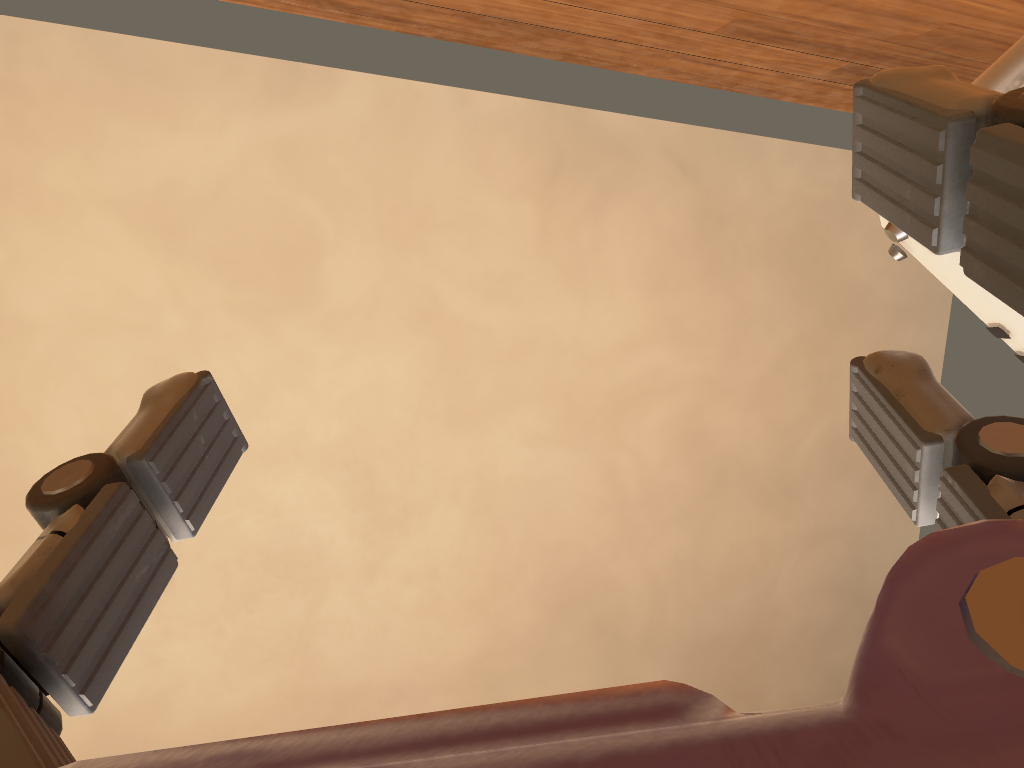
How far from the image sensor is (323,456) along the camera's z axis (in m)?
2.08

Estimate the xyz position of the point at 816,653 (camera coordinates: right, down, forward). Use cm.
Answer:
(113.7, 100.6, 268.9)

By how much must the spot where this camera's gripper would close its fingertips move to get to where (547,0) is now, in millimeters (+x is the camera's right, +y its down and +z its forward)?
(68, -755, 1284)

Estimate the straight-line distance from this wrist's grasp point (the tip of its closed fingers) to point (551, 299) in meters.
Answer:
2.09

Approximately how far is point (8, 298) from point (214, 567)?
2.881 ft

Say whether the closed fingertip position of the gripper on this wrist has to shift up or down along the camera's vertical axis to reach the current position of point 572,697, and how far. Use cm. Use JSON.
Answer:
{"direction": "down", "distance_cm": 2.6}

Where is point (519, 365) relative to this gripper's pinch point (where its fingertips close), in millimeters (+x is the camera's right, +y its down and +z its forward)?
(21, -49, 2070)

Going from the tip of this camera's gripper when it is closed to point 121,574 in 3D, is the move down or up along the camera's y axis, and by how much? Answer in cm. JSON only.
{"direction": "down", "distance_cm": 3.8}

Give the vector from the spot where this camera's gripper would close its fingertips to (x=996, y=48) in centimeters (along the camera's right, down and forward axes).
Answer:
(101.1, -69.4, 136.0)

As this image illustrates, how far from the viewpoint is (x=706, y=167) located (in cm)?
231.0

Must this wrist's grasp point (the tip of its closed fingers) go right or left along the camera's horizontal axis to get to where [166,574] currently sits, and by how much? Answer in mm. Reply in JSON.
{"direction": "left", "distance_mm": 62}

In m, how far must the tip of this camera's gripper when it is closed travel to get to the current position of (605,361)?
2.17

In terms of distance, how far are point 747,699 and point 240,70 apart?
8.625 feet

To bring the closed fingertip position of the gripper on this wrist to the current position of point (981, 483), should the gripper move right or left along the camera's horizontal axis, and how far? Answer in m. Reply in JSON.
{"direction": "right", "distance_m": 0.070}

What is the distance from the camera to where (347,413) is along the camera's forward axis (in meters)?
2.09

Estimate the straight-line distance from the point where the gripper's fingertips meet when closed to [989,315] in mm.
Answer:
137

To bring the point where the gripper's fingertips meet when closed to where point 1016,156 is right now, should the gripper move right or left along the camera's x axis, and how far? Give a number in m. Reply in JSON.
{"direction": "right", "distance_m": 0.055}

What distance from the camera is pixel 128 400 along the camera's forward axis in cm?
192.0

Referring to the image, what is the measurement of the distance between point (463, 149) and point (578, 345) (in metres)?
0.68

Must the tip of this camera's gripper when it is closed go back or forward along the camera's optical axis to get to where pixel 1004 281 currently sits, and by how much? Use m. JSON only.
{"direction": "back", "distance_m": 0.059}
